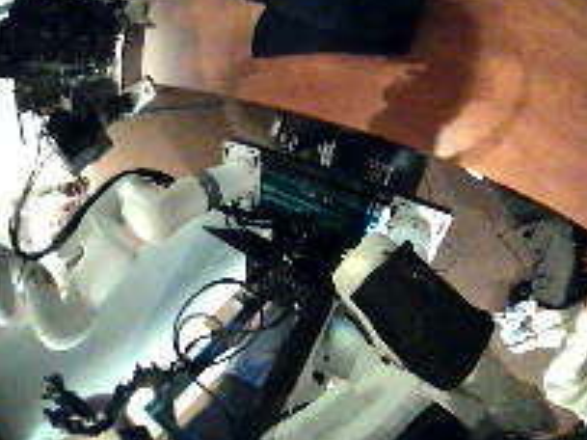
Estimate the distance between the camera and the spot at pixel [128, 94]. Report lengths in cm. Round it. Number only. 18
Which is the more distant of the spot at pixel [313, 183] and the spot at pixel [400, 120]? spot at pixel [313, 183]
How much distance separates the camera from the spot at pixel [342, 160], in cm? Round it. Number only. 82
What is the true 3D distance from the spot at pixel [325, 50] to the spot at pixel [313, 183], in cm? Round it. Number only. 29
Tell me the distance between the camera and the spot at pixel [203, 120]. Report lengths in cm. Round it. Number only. 155
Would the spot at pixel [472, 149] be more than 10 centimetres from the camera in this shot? Yes.
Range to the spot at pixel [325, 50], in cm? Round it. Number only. 30
